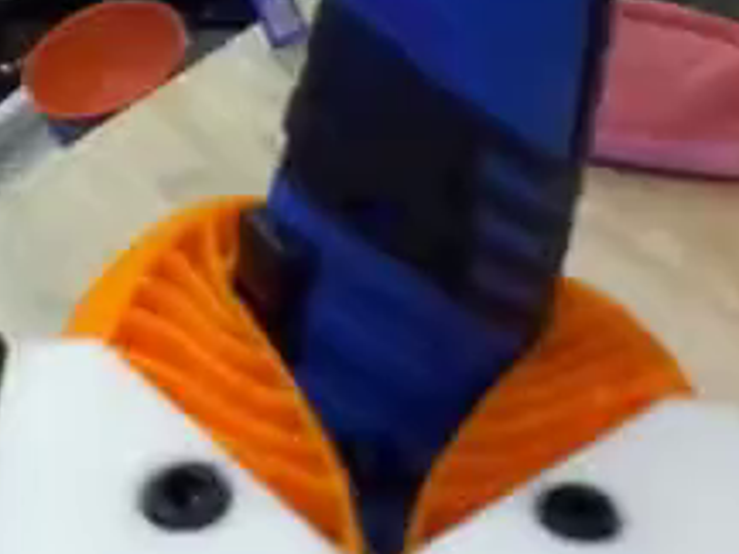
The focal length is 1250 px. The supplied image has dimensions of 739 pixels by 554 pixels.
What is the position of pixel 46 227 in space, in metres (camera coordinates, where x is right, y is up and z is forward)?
(-0.247, 0.038, 0.950)

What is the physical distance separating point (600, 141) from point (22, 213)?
45.0 centimetres

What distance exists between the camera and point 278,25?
100.8 centimetres

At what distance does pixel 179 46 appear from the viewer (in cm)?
110.4

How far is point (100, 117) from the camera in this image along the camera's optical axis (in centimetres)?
107.1

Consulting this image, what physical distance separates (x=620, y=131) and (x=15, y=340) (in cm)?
43.4

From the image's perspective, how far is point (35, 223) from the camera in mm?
956

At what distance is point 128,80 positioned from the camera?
3.745 feet

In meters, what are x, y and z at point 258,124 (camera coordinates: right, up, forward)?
(-0.087, 0.119, 0.967)

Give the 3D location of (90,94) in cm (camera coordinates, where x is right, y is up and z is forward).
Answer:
(-25.6, 16.8, 113.0)

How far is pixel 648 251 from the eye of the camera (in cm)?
77.4

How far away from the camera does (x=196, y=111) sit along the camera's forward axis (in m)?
1.001

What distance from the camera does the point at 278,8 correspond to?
3.276 feet

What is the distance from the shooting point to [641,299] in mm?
749
